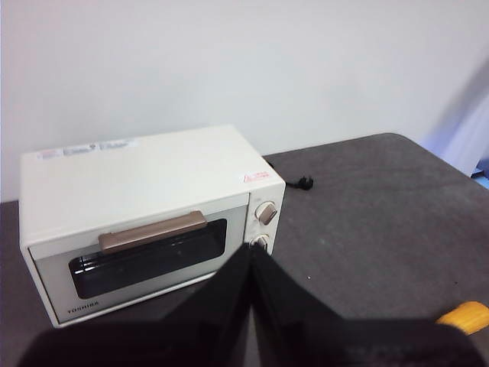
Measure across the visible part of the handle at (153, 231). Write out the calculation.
Real size: about 13.3 cm
Endpoints: (100, 245), (205, 218)
Size in the image = sqrt((205 - 100)^2 + (245 - 218)^2) = 108 px
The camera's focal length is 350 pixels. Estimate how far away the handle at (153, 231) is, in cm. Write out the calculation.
Distance = focal length * real size / size in the image = 350 * 13.3 / 108 = 43.1 cm
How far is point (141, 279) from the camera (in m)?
0.528
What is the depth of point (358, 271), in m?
0.675
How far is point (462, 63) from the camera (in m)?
1.141
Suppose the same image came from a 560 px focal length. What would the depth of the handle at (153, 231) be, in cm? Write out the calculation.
Distance = focal length * real size / size in the image = 560 * 13.3 / 108 = 69.0 cm
